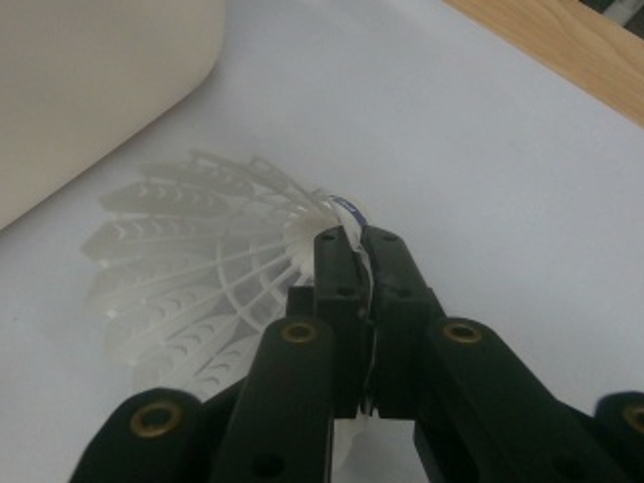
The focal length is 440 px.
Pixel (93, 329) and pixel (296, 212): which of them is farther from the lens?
Pixel (296, 212).
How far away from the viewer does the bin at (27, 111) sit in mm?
Approximately 104 mm.
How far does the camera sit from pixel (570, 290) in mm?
Approximately 158 mm.
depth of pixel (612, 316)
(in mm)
Approximately 156 mm.
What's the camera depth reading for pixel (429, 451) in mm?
Approximately 71 mm.
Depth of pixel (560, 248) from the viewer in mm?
Approximately 164 mm.
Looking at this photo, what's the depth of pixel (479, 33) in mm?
Approximately 207 mm.
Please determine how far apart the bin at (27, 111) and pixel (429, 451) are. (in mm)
Approximately 116 mm.
